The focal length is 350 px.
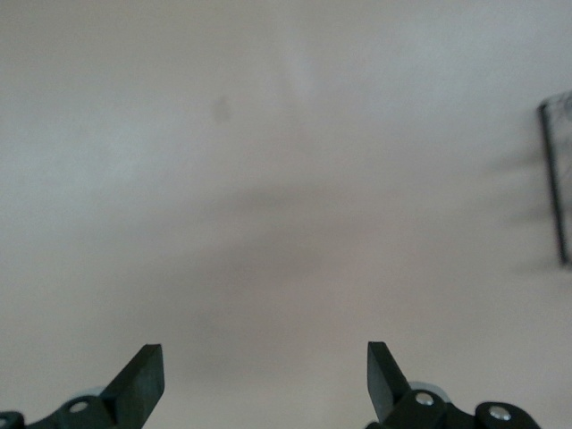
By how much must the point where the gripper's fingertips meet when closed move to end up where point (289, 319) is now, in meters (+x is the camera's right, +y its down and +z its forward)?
(0.011, 0.099, 0.389)

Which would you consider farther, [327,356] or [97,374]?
[97,374]

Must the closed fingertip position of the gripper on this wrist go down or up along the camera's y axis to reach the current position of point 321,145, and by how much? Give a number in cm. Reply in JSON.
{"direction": "up", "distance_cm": 16.3}

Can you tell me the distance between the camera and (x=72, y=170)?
0.544 meters

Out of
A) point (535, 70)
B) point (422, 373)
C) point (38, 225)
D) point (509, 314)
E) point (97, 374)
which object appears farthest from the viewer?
point (97, 374)

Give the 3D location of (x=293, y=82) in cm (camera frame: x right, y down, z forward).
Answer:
(0.6, -18.2, 46.4)

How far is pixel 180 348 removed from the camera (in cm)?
59.8

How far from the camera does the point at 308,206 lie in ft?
1.651

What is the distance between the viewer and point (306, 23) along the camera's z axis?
444 mm

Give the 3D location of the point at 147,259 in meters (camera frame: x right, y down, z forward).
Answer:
(-0.230, 0.067, 0.564)

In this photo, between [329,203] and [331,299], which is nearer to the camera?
[329,203]

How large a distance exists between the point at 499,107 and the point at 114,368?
29.35 inches

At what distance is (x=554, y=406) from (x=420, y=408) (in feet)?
1.990

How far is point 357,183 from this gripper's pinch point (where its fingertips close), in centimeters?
35.6

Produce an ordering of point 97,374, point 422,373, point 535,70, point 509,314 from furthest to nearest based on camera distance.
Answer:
point 97,374 → point 422,373 → point 509,314 → point 535,70

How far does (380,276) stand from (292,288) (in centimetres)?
13.4

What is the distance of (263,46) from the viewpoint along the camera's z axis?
0.458 meters

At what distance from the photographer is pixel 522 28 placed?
0.412 meters

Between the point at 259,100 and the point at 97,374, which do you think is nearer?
the point at 259,100

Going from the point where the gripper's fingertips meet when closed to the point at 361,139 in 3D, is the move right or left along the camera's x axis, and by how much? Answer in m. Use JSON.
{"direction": "right", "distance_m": 0.109}

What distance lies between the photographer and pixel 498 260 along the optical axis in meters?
0.483

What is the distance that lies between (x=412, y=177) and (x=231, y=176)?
0.841 ft

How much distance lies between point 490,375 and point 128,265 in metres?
0.600

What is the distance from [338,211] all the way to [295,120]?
14.1 cm

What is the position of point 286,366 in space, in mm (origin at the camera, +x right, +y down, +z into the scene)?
(-4, 248, 576)

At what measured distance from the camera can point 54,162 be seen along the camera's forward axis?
54.5 cm

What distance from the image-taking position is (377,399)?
12.9cm
